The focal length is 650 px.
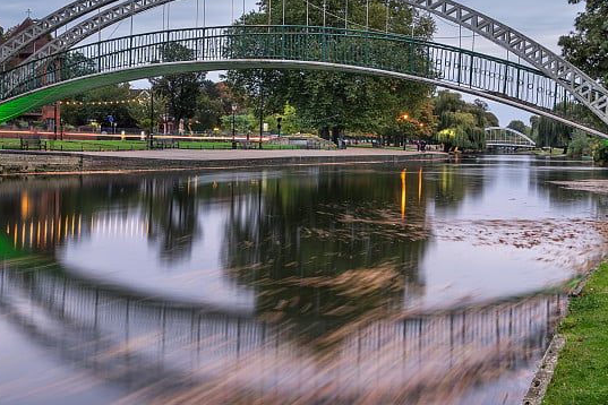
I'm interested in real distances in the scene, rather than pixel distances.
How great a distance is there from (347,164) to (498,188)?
23332 mm

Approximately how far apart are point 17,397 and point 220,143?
6376 cm

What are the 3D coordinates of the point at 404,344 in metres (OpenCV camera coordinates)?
(1.03, 1.45, 6.71)

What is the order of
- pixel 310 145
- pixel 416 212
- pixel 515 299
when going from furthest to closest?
1. pixel 310 145
2. pixel 416 212
3. pixel 515 299

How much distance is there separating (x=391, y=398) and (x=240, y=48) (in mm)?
25121

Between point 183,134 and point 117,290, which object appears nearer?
point 117,290

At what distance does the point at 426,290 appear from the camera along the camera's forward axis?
9.13 meters

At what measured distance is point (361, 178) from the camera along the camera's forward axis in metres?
34.3

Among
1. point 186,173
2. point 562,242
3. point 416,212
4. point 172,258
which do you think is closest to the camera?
point 172,258

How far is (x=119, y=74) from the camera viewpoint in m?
29.1

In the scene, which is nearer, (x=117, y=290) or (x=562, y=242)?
(x=117, y=290)

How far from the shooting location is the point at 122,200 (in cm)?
2066

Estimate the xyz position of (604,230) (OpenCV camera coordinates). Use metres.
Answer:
(7.06, 0.65, 15.33)

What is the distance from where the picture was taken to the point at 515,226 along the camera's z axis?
16.0 m

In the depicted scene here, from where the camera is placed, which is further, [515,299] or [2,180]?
[2,180]

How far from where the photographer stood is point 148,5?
90.4 feet

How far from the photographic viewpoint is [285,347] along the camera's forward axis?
6.54 m

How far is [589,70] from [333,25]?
3159 cm

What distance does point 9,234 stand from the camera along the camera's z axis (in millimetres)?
13530

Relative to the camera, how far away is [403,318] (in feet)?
25.2

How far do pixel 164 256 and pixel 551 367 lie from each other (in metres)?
7.51

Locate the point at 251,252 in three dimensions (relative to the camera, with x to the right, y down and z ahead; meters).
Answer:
(-0.95, 0.92, 11.87)

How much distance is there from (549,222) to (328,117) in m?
43.5
